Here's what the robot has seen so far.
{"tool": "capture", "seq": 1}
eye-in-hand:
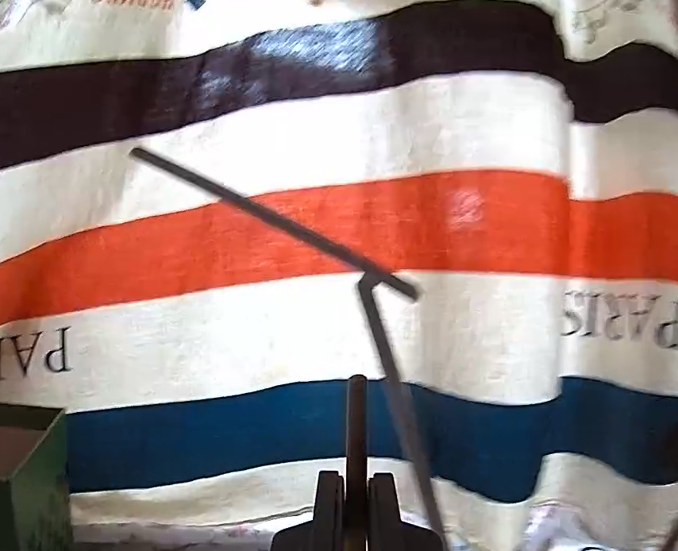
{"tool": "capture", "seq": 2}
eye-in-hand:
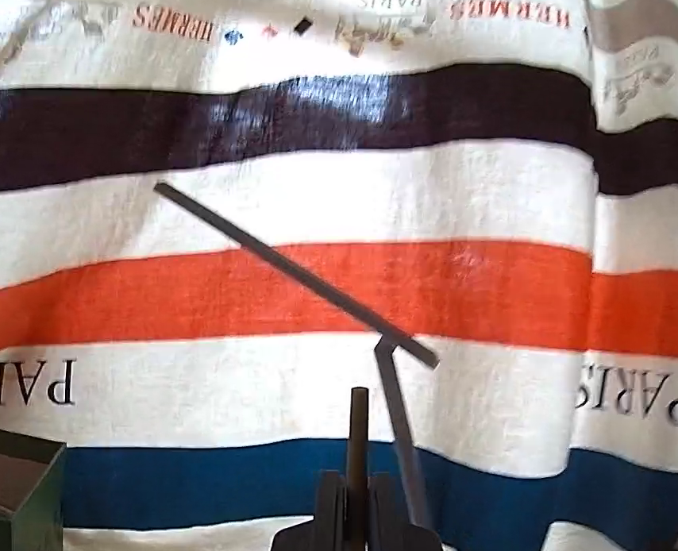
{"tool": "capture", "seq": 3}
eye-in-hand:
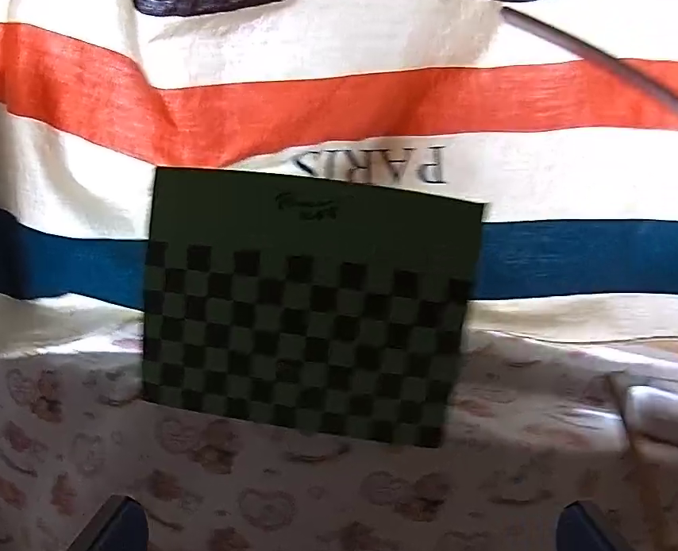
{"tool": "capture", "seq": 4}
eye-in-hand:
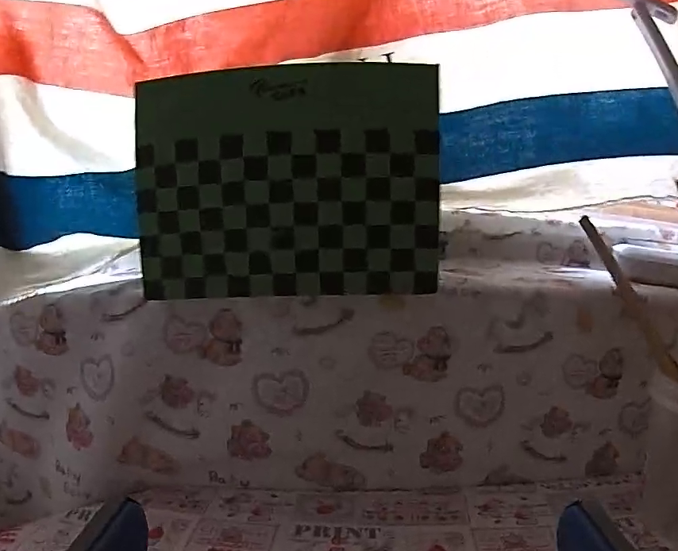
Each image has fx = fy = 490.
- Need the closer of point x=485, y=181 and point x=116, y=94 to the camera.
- Point x=116, y=94.
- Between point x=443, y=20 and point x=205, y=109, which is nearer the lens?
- Point x=205, y=109.
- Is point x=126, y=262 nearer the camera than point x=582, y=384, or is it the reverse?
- Point x=582, y=384.
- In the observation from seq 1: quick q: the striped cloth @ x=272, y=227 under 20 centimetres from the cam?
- No.
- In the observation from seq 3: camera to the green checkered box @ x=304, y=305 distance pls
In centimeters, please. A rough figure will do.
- 24 centimetres.
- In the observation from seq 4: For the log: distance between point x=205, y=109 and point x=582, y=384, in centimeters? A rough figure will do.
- 30 centimetres.
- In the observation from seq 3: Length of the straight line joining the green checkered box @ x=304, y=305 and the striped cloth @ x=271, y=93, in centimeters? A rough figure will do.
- 16 centimetres.
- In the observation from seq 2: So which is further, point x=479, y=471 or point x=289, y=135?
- Point x=289, y=135.
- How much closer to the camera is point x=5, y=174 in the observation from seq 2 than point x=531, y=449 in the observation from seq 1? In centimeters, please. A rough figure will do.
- 4 centimetres.
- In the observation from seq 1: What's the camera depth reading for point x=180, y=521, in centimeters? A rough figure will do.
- 33 centimetres.
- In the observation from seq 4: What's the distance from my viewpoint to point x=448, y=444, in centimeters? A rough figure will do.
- 31 centimetres.
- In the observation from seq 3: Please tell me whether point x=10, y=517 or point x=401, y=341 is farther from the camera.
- Point x=10, y=517.
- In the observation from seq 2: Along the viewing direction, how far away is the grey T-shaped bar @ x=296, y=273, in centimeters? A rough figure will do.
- 33 centimetres.
